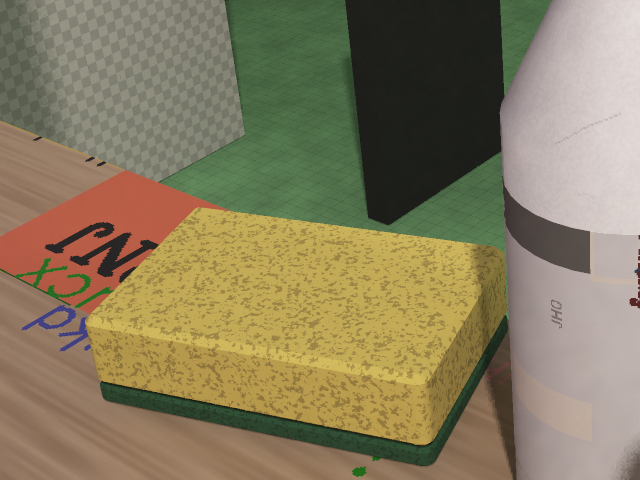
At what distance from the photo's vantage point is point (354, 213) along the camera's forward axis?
1.725 metres

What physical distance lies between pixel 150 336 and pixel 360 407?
0.062 metres

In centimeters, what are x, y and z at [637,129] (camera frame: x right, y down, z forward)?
(6.1, -2.1, 26.1)

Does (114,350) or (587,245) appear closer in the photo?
(587,245)

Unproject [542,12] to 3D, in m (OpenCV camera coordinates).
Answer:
(0.366, -0.374, 2.230)

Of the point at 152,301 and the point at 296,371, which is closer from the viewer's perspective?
the point at 296,371

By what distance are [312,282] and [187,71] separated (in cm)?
148.1

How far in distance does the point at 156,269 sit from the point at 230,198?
1402 mm

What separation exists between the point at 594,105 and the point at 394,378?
105mm

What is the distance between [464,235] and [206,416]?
128.9 cm

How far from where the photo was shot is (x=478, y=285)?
0.372m

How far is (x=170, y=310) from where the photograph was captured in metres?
0.377

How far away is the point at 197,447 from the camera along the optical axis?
37.1 centimetres

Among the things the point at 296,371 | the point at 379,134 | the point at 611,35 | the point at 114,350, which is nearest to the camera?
the point at 611,35

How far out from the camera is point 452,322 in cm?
35.7

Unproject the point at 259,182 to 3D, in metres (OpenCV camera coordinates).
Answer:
(-0.081, -0.077, 1.825)

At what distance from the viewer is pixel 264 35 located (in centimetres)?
227.7

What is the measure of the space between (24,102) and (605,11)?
1456 millimetres

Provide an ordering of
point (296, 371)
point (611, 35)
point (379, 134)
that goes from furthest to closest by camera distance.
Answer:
point (379, 134)
point (296, 371)
point (611, 35)

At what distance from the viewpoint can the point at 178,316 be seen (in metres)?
0.374

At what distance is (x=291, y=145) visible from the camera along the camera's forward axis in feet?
6.269

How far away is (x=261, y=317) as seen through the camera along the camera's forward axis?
369 mm
